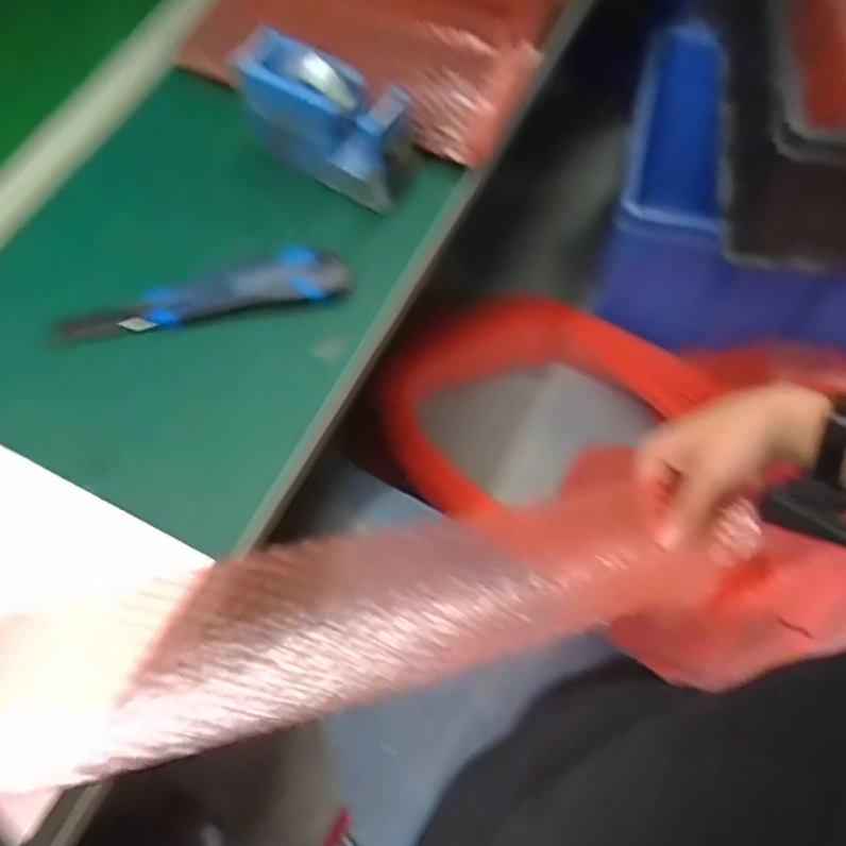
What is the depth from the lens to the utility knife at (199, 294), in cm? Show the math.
Edge pixels: (51, 326), (351, 273)
Physical size across the view ≈ 22.1 cm
Apparent size = √((351 − 51)² + (326 − 273)²) = 305 px
Focal length ≈ 680 px
Depth = focal length × physical size ÷ apparent size = 680 × 22.1 ÷ 305 = 49.3 cm
